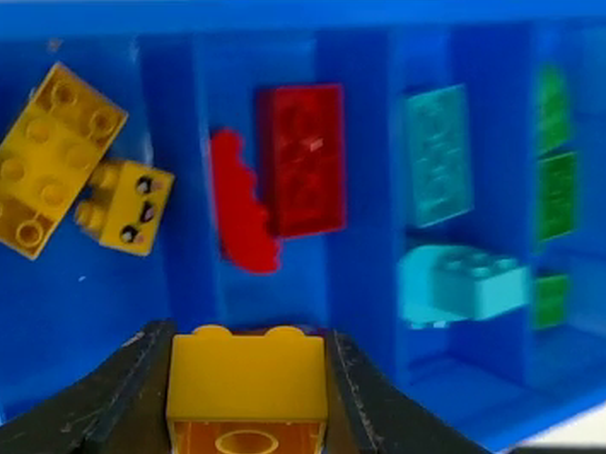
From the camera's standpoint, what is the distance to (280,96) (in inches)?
11.14

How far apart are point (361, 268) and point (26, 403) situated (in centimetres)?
15.4

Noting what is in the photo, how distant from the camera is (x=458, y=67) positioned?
1.130ft

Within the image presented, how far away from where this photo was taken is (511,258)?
1.099 feet

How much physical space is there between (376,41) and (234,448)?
0.641 feet

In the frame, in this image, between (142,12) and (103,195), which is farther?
(103,195)

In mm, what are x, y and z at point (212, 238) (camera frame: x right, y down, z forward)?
(-33, 4, 240)

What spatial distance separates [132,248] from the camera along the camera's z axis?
9.73 inches

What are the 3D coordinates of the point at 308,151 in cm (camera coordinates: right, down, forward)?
(0.2, -3.2, 29.2)

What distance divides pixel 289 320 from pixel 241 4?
0.532 feet

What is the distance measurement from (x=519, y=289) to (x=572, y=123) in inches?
4.93

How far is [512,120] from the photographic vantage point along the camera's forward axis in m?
0.325

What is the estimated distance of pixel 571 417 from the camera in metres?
0.327

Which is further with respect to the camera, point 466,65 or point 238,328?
point 466,65

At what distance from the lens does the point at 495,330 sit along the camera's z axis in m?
0.353

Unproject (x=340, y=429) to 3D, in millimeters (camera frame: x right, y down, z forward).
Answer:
(5, 29, 94)

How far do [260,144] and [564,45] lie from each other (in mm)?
197

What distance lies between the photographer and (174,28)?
19.5 cm

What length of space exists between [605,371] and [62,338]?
274mm

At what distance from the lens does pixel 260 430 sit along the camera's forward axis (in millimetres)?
86

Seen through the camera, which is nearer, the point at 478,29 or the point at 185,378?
the point at 185,378

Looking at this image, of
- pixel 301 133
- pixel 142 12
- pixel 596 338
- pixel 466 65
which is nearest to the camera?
pixel 142 12

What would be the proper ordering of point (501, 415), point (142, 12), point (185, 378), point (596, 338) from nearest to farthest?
point (185, 378)
point (142, 12)
point (501, 415)
point (596, 338)
